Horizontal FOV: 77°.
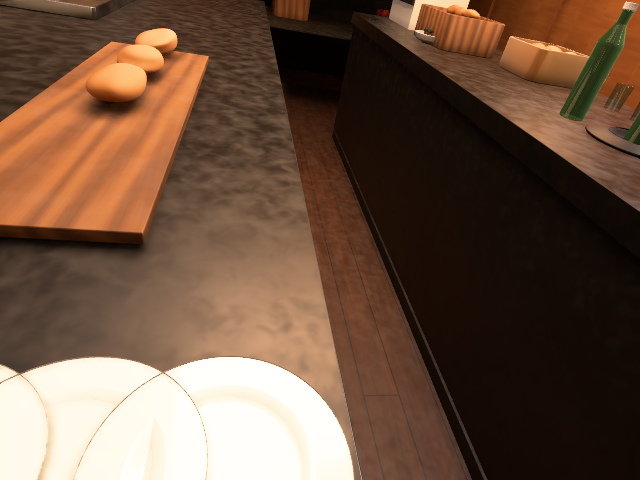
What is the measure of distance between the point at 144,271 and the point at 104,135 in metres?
0.310

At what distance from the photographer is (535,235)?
40.20 inches

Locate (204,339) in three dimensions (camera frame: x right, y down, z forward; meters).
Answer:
(-0.105, 0.091, 0.364)

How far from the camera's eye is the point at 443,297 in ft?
4.737

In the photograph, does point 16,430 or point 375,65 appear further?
point 375,65

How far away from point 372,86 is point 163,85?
5.770ft

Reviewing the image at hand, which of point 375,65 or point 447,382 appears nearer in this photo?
point 447,382

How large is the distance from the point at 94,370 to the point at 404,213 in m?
1.627

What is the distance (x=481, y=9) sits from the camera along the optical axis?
3783mm

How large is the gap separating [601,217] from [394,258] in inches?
43.88

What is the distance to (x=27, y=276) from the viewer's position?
1.272ft

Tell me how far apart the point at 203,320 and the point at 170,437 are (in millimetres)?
121

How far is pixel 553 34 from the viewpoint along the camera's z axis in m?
2.879

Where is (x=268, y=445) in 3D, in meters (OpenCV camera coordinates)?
(-0.037, 0.148, 0.287)

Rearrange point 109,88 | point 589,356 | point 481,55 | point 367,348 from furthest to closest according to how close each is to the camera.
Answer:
point 481,55 > point 367,348 > point 589,356 > point 109,88

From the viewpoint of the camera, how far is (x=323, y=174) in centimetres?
270.8

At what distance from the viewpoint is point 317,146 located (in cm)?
308.4

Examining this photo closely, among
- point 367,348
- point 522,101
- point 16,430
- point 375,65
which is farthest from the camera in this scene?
point 375,65

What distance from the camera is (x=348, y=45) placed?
403.8 cm

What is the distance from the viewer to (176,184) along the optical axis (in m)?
0.572

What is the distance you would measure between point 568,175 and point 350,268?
1141mm

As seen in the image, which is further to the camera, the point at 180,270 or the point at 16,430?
the point at 180,270

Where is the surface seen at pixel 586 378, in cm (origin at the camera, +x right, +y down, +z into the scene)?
(56.9, 29.6, 85.3)
